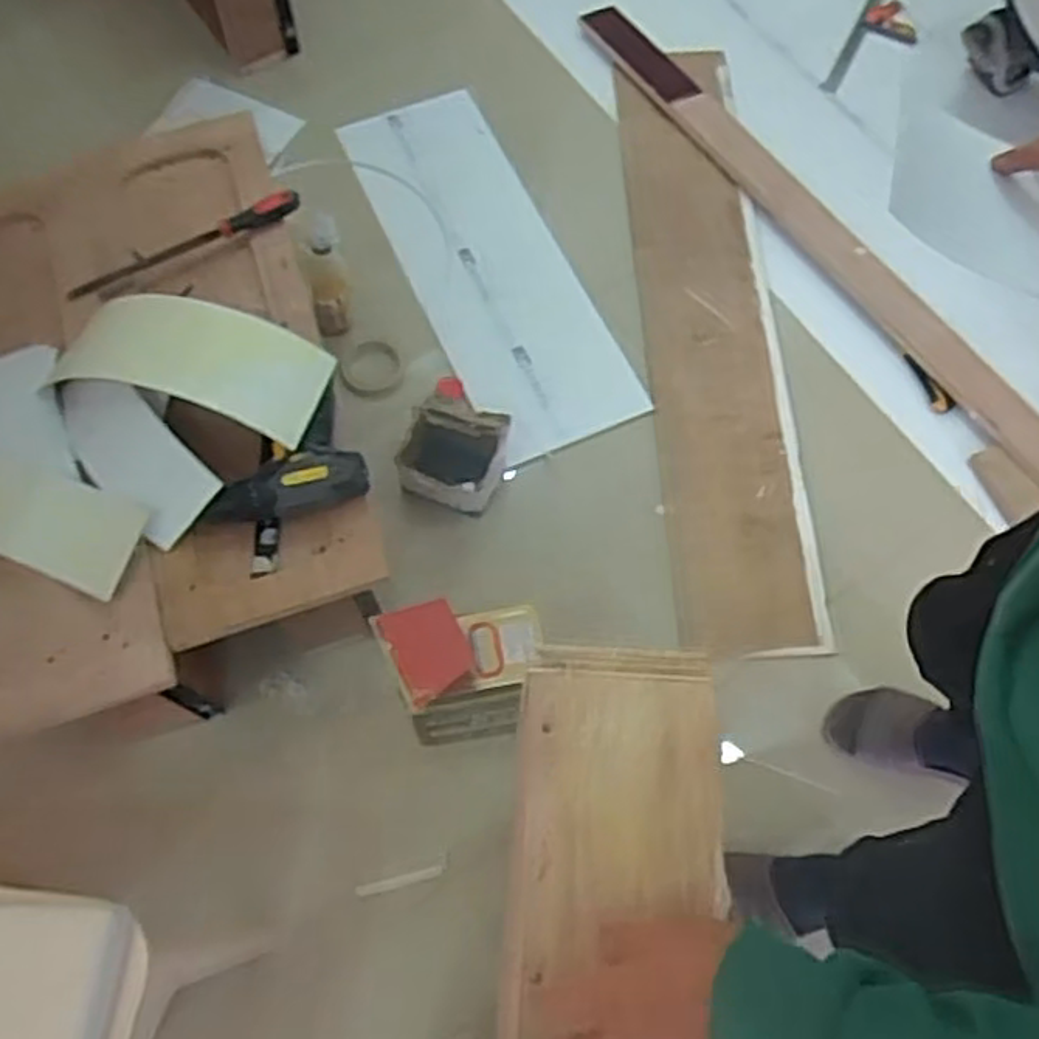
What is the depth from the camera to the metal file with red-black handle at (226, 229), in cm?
119.4
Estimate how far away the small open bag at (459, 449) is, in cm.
135.5
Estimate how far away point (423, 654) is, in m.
1.022
